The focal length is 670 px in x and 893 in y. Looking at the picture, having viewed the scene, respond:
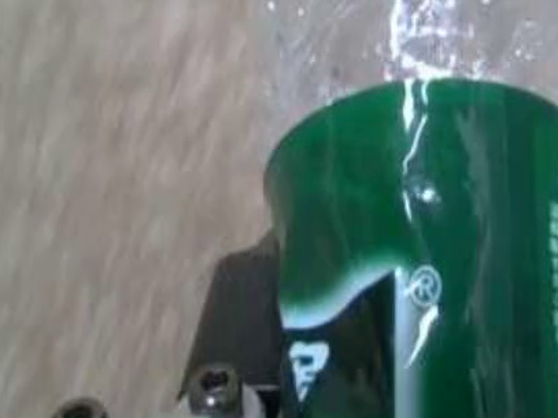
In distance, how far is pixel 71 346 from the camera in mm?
142

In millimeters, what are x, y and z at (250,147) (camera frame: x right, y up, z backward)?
(-6, 10, -156)

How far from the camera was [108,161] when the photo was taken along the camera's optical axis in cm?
15.1

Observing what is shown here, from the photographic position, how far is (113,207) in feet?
0.490

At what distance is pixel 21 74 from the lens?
153mm

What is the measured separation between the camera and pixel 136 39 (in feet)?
0.519

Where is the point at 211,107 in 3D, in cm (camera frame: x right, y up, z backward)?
(-1.5, 1.7, -15.7)

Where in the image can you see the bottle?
(429, 306)

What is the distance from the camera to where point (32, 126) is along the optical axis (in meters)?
0.151

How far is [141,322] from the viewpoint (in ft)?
0.475

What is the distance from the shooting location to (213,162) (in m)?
0.154
